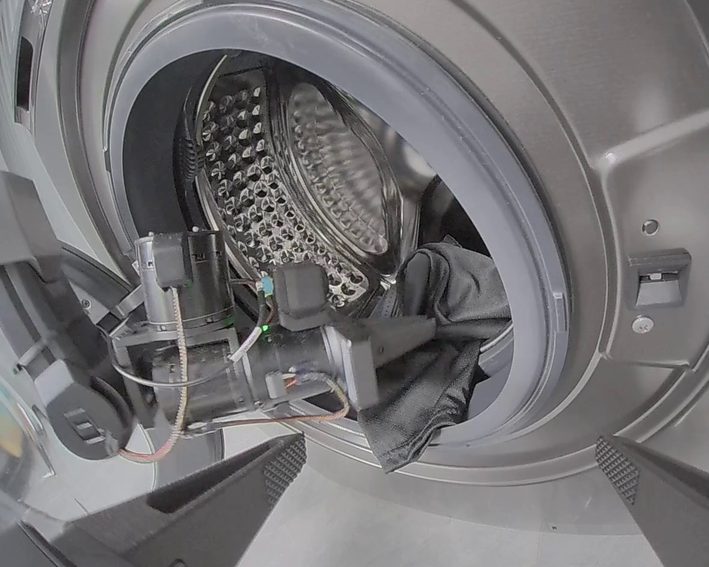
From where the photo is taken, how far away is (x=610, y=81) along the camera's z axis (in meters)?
0.051

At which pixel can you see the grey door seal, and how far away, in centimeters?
(538,300), 9.7 centimeters

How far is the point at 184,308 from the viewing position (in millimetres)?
182

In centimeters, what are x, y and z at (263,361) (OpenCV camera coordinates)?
(-5.8, 4.8, 19.7)

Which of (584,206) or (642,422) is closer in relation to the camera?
(584,206)

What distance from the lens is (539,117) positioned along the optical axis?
0.219ft

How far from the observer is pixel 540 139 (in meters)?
0.070

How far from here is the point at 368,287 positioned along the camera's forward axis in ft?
1.849

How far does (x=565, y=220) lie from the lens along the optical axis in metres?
0.079

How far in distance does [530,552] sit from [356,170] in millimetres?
605

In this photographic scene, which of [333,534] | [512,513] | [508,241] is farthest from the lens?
[333,534]

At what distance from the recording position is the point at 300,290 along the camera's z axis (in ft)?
0.683

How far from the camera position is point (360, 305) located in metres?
0.548

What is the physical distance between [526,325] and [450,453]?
0.198m

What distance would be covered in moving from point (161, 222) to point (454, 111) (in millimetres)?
261

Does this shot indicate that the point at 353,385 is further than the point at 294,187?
No

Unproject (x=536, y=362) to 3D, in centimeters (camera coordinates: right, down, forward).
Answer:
(7.6, 3.5, 11.6)

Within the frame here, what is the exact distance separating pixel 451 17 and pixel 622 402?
0.180m
